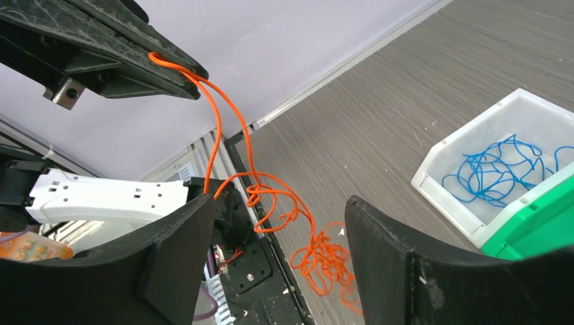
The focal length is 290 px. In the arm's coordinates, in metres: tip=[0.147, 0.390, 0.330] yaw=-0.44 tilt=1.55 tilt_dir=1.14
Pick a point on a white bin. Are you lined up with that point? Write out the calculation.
White bin: at (522, 115)
Going straight down, the gripper lands at: (375, 319)
Error right in the picture ≈ 0.249 m
Error up in the picture ≈ 0.217 m
Picture right, in the arm's axes = (cos(yaw), sin(yaw)) = (cos(-0.44), sin(-0.44)) = (0.905, -0.426)
Picture up, in the arm's axes = (-sin(yaw), cos(yaw)) = (0.426, 0.905)
Move = error right × picture right + error up × picture up = 0.249 × (0.905, -0.426) + 0.217 × (0.426, 0.905) = (0.318, 0.090) m
New position = tip + move = (0.147, 0.390) + (0.318, 0.090) = (0.465, 0.480) m
Distance to move = √(0.318² + 0.090²) = 0.330 m
Lined up (within 0.02 m)? 0.330 ≥ 0.02, so no
